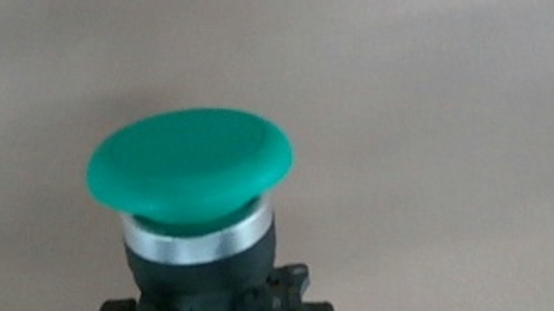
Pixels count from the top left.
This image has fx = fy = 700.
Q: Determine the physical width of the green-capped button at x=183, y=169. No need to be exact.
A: 4 centimetres.
